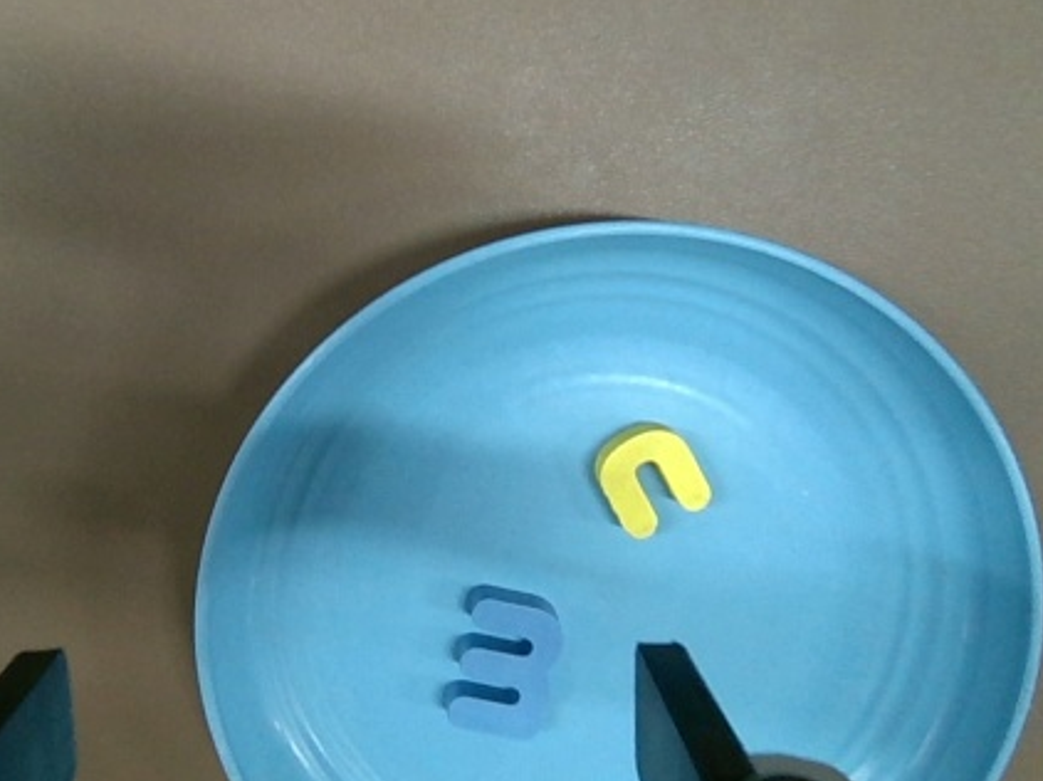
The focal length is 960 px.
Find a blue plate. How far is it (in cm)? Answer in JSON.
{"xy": [853, 584], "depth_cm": 23.7}
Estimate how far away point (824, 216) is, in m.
0.23
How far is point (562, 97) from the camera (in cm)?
22.5
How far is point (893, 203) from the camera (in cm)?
22.9
